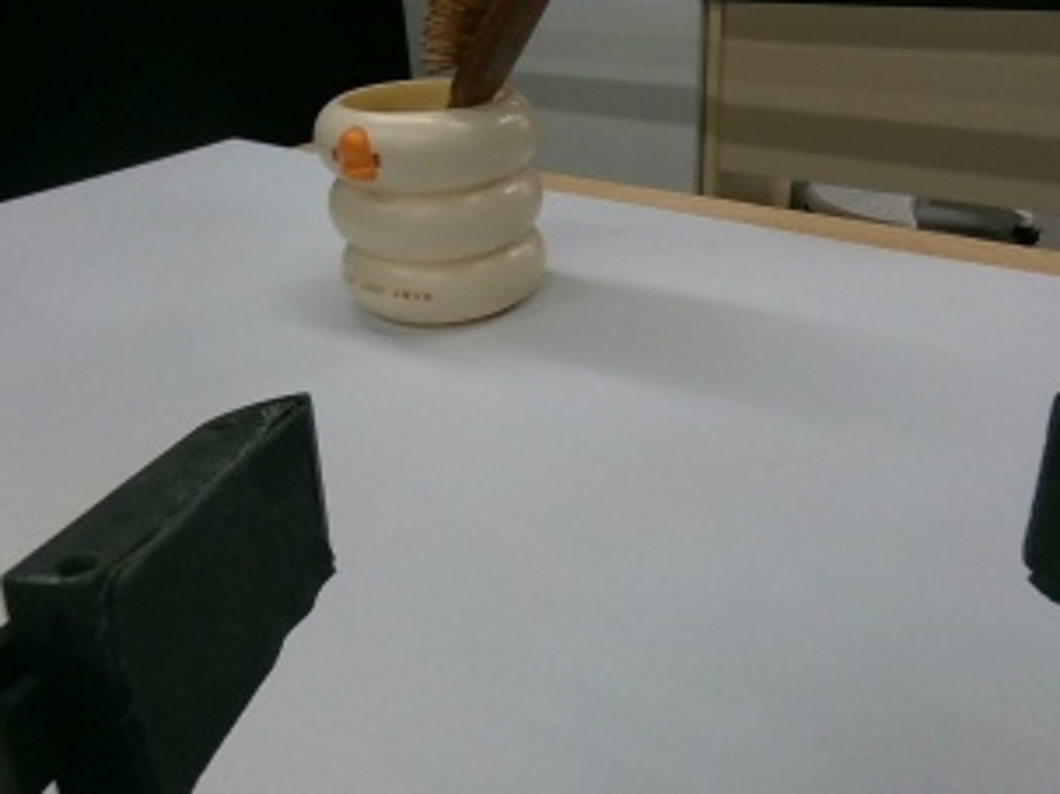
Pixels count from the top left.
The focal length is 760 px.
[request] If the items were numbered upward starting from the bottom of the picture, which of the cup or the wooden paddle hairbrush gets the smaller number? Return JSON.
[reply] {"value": "the cup"}
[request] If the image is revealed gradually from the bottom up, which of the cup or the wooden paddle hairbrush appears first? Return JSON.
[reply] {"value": "the cup"}
